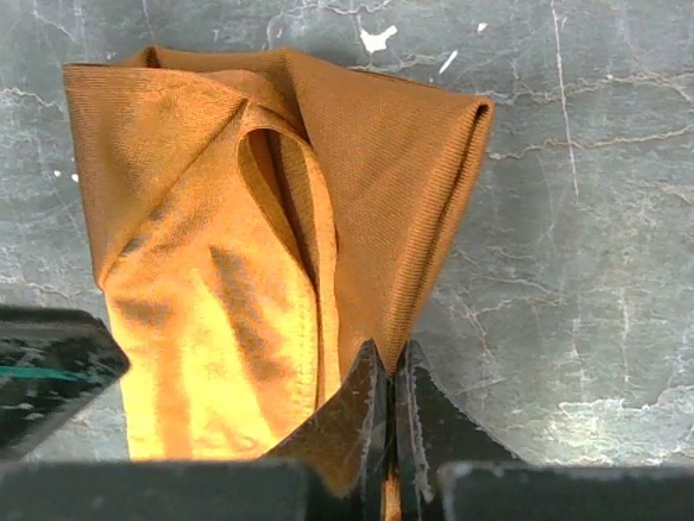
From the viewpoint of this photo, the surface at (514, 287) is 188 millimetres away.
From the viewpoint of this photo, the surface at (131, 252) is 208 millimetres away.
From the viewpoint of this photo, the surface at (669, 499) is 31 millimetres away.
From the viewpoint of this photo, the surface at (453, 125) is 117 millimetres away.
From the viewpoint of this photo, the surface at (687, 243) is 170 millimetres away.
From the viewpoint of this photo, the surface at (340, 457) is 79 millimetres away.
